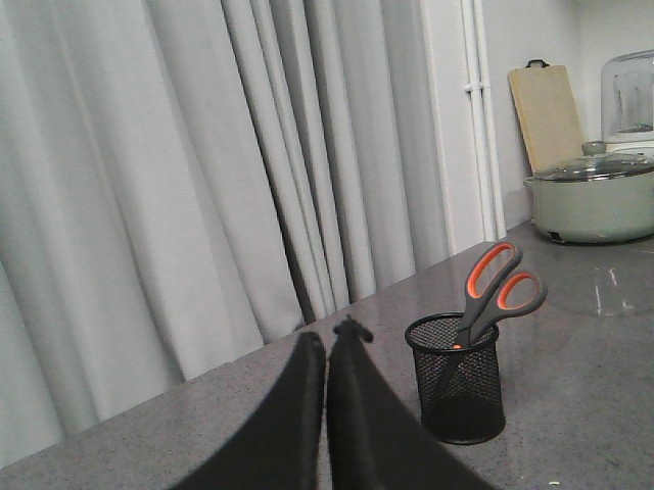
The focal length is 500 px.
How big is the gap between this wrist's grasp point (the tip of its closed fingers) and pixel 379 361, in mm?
562

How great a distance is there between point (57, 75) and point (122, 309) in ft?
0.925

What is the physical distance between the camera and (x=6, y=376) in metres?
0.538

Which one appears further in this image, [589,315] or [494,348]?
[589,315]

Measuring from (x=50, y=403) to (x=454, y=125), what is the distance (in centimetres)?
86.2

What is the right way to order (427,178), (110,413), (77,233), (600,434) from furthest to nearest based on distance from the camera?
(427,178)
(110,413)
(77,233)
(600,434)

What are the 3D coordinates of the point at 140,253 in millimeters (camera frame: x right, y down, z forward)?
(-242, 37, 654)

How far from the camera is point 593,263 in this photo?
2.938 ft

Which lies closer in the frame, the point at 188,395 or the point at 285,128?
the point at 188,395

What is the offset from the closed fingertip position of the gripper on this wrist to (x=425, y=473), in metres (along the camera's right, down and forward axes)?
(0.013, -0.002, -0.052)

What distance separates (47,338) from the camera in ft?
1.924

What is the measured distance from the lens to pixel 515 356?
24.30 inches

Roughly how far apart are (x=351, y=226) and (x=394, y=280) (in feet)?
0.564

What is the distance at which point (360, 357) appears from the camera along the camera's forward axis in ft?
0.322

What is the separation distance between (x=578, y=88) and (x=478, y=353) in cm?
113.0

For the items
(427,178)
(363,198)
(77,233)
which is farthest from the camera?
(427,178)

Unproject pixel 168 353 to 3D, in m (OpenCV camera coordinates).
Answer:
(-0.215, 0.174, 0.681)

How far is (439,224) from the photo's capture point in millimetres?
1069

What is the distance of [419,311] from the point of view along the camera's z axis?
0.797 m

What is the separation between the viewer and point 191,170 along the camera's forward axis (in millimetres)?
658

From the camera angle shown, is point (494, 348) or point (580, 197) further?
point (580, 197)

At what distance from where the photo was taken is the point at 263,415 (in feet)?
0.254

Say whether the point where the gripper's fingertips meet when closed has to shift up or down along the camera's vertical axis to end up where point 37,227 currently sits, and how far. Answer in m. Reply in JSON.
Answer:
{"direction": "up", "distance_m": 0.030}

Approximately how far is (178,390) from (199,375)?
0.043m

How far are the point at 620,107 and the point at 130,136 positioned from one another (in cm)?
114.2

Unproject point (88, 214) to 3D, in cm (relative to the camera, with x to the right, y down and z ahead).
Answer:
(-27.6, -1.1, 58.6)

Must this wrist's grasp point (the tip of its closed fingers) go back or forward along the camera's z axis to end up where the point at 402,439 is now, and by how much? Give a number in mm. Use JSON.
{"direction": "back", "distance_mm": 44}
